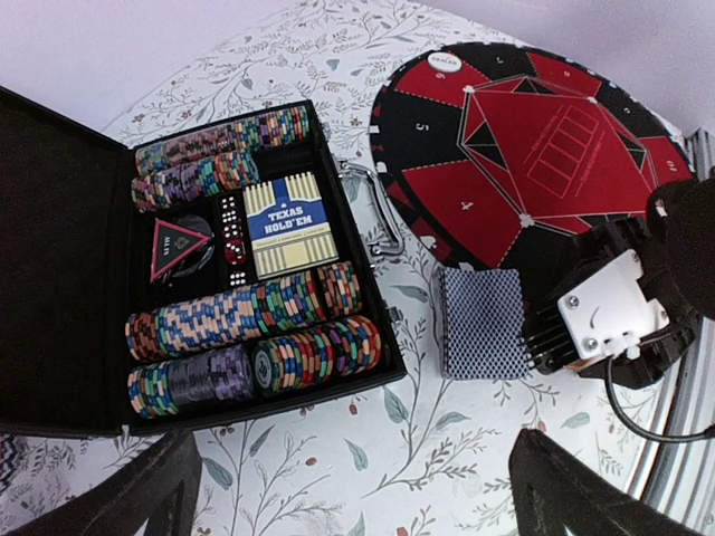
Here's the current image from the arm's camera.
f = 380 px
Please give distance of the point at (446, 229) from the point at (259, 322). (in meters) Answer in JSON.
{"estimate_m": 0.183}
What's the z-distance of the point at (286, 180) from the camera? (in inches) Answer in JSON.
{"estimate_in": 12.9}
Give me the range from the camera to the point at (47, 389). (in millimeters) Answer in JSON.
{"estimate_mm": 191}
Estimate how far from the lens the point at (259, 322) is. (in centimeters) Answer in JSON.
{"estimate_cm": 25.6}
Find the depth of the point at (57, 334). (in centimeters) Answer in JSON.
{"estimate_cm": 21.6}
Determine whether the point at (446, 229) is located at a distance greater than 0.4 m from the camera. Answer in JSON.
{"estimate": false}
